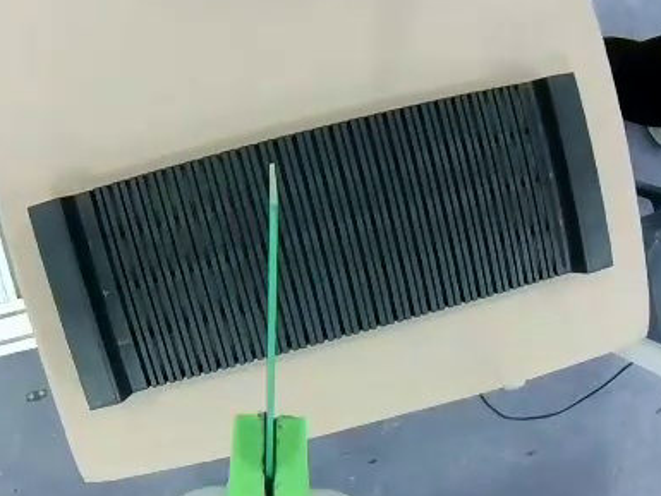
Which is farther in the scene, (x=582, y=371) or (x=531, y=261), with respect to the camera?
(x=582, y=371)

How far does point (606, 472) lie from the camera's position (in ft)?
5.356

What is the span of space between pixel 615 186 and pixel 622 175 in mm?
14

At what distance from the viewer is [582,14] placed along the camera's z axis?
553 mm

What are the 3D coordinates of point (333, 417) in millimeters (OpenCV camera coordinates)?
(5, 156, 552)

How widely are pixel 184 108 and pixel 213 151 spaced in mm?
45

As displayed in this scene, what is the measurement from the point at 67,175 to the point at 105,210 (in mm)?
53

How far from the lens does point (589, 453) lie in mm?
1614

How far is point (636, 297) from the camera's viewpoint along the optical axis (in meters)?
0.592

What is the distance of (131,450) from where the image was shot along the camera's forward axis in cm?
52.5

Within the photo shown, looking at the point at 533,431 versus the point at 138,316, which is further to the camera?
the point at 533,431

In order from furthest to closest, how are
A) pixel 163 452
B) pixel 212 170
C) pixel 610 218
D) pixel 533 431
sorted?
1. pixel 533 431
2. pixel 610 218
3. pixel 163 452
4. pixel 212 170

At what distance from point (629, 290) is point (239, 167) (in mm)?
412

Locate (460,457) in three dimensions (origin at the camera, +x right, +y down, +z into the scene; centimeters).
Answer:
(35.9, 55.3, 155.5)

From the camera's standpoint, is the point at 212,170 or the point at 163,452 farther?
the point at 163,452

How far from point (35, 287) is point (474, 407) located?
1.287 m

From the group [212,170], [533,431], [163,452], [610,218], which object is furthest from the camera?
[533,431]

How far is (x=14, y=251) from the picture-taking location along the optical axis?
49.5 centimetres

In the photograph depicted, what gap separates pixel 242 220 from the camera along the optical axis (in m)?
0.502

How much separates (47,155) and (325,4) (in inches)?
10.98

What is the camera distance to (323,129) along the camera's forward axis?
507 mm

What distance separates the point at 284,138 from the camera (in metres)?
0.503

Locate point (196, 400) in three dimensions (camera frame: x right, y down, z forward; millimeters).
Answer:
(-119, 137, 529)
